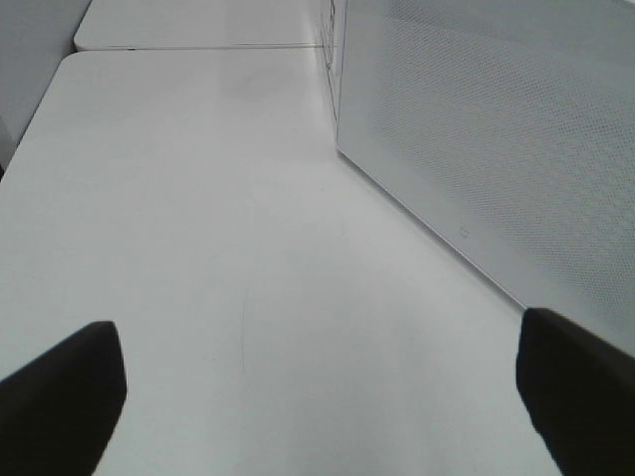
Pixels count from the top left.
camera to the spot at column 227, row 244 distance pls 462 mm.
camera to the spot at column 122, row 81 distance pls 628 mm.
camera to the spot at column 72, row 43 distance pls 688 mm.
camera to the spot at column 275, row 218 distance pls 483 mm.
